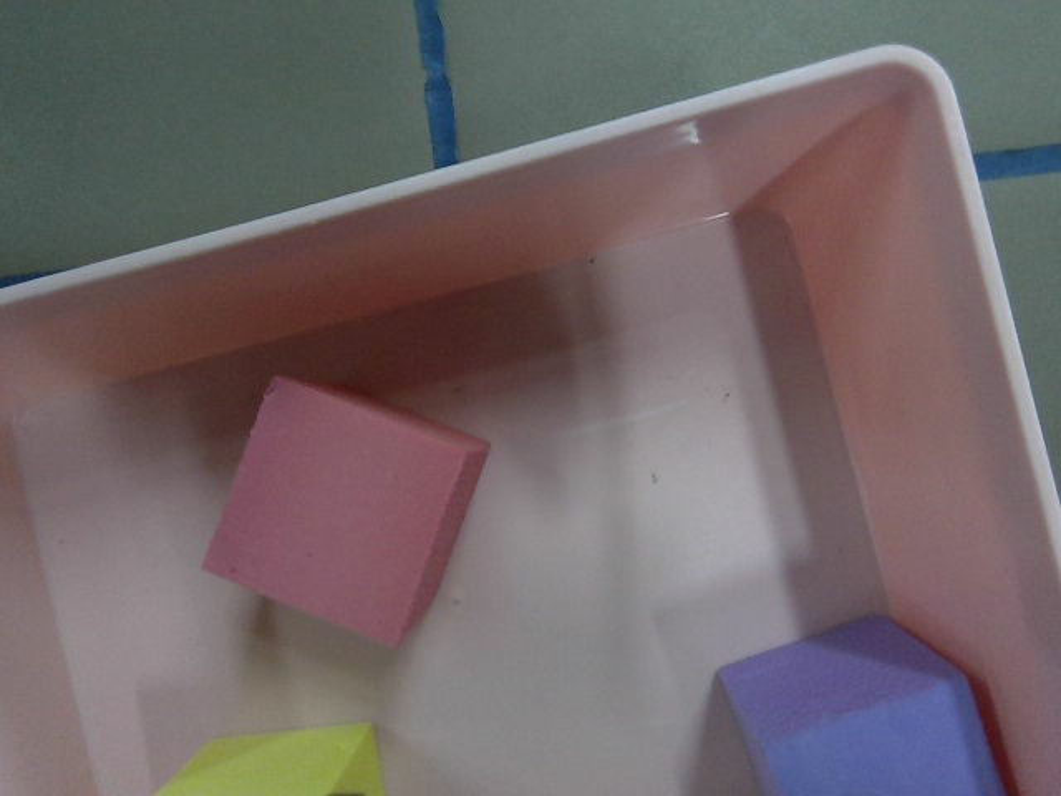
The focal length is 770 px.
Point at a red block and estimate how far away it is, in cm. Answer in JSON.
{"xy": [339, 506], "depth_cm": 22.7}
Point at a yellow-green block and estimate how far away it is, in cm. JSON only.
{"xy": [272, 765], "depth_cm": 26.0}
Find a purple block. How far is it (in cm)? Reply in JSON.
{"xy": [862, 730], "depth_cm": 21.6}
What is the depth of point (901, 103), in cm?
18.7
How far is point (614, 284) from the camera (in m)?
0.28
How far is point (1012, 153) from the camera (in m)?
0.28
